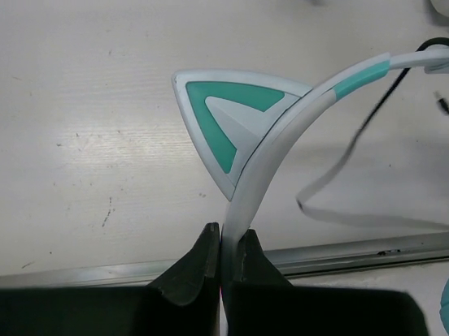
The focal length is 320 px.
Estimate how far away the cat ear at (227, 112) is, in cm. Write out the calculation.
Real size ≈ 4.2 cm
Edge pixels: (174, 74), (262, 138)
Apparent size = √((262 - 174)² + (138 - 74)²) = 109 px
Depth = focal length × real size / apparent size = 320 × 4.2 / 109 = 12.3 cm
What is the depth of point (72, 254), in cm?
41.4
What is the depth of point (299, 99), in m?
0.120
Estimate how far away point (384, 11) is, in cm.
42.7
